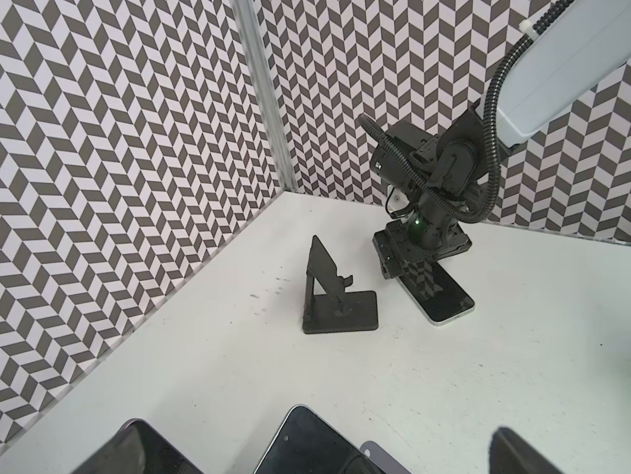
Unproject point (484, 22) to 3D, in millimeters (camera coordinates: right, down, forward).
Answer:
(259, -307, 550)

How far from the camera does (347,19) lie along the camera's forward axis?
0.648 meters

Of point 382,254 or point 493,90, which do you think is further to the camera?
point 382,254

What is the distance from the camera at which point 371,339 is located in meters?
0.499

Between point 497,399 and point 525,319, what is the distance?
12.7cm

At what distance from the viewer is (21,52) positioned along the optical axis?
448 millimetres

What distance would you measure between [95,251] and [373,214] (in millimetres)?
515

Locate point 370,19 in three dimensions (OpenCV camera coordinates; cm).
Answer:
(9.9, -35.9, 62.9)

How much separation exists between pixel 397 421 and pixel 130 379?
39.6cm

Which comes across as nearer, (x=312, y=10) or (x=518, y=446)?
(x=518, y=446)

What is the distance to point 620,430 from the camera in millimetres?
360

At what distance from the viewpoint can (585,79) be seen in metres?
0.279

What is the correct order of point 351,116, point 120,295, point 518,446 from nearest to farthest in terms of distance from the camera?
point 518,446 < point 120,295 < point 351,116

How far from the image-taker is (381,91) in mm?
690

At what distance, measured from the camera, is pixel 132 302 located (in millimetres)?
640

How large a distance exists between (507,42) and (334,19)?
29.6cm

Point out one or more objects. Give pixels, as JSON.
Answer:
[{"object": "empty black phone stand", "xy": [333, 298]}]

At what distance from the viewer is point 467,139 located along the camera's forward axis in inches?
14.09
